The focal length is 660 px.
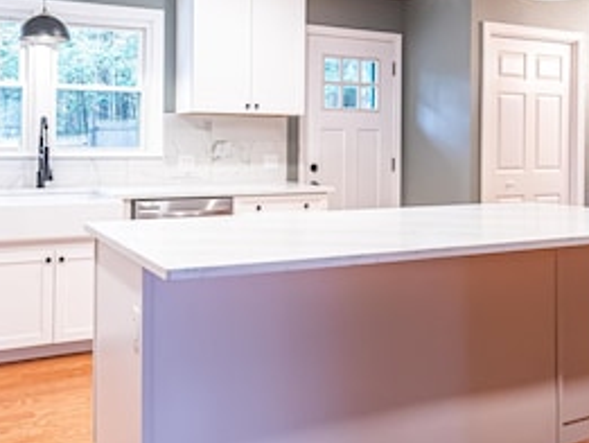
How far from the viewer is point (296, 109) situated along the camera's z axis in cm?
456

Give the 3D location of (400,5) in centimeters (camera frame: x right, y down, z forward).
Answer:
(88, -183, 546)

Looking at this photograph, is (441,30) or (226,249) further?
(441,30)

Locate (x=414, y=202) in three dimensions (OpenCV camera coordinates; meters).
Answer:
(0.97, -0.19, 5.55)

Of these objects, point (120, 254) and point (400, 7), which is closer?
point (120, 254)

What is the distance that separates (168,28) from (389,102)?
201cm

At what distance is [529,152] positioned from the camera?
5345mm

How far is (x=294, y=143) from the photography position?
5.03 meters

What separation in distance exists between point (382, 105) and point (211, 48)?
1.80 meters

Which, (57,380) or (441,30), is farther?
(441,30)

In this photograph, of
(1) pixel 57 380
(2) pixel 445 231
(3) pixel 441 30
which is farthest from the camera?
(3) pixel 441 30

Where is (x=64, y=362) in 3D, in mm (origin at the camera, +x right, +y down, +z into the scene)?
(-1278, 757, 3706)

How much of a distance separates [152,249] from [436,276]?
3.47 ft

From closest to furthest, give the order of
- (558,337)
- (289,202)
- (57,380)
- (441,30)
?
(558,337)
(57,380)
(289,202)
(441,30)

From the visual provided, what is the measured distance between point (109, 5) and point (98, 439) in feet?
9.38

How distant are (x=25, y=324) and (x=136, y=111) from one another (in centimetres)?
159

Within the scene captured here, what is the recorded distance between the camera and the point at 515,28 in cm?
507

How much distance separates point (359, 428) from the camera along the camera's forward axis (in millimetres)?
2331

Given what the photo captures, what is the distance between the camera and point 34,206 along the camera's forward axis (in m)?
3.48

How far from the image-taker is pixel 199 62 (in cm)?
420

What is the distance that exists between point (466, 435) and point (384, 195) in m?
3.17

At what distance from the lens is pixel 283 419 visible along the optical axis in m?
2.17

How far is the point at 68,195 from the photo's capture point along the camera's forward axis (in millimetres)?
3840
